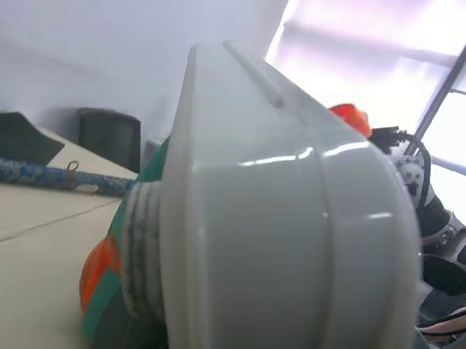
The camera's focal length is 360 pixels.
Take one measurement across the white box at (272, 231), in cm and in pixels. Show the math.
True span ≈ 4.1 cm
Endpoints: (160, 231), (418, 231)
Span in the image = 418 - 160 = 258 px
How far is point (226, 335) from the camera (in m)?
0.052
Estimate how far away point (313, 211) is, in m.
0.054
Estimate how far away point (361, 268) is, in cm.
5.2
